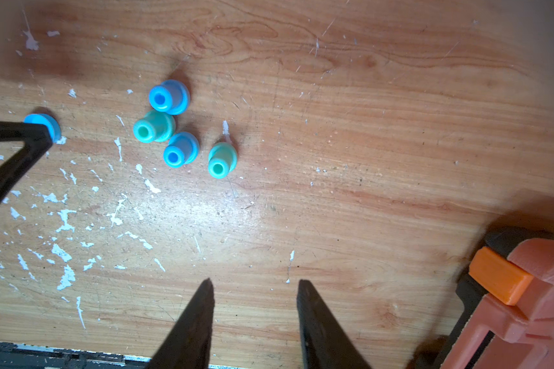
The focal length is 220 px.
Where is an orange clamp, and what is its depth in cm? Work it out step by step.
Pixel: (504, 280)
Edge pixels: (488, 291), (508, 260)
Size in pixels = √((508 − 488)² + (291 − 260)²) = 37 px
Physical size ≈ 3.4 cm
Distance from the camera = focal length × physical size ÷ size in pixels = 220 × 3.4 ÷ 37 = 20.2 cm
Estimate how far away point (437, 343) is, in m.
0.283
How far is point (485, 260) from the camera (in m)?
0.220
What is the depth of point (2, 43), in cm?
17.8
